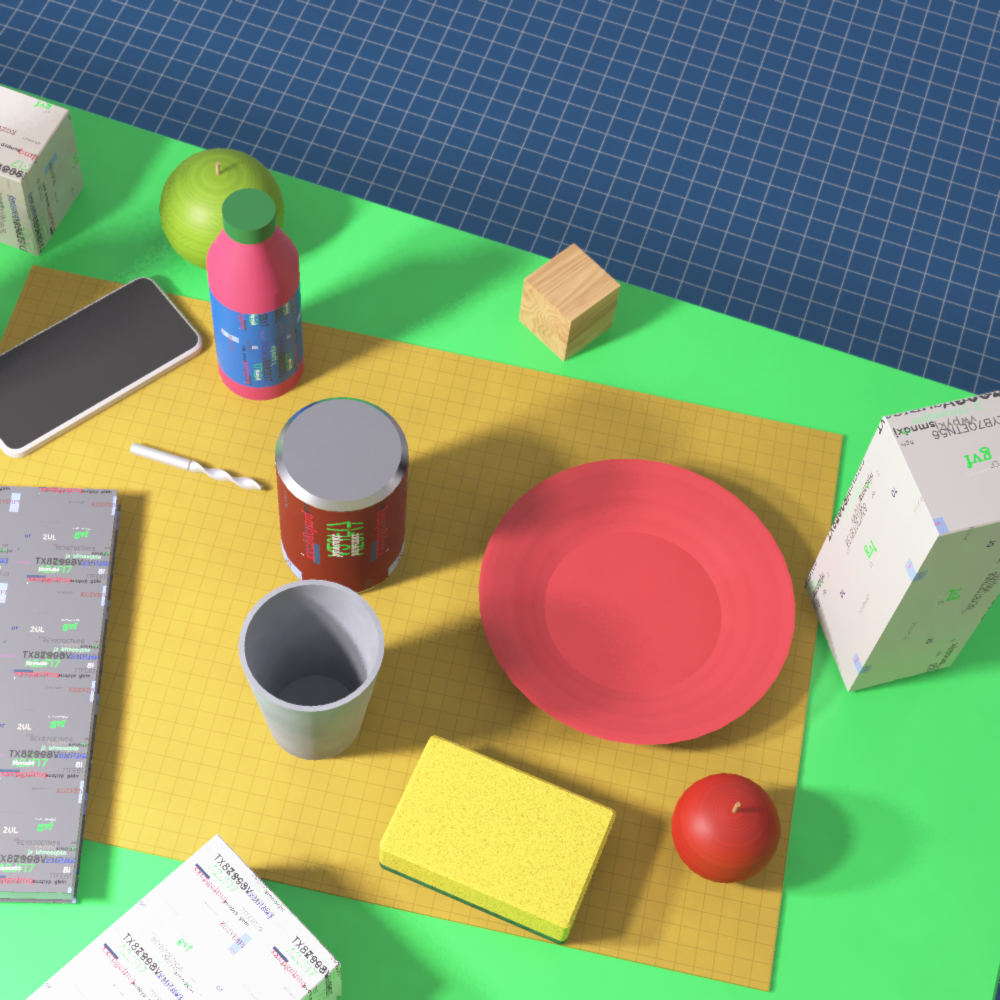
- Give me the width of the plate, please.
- 7.3 inches
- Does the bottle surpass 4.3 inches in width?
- no
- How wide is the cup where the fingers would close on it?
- 3.0 inches
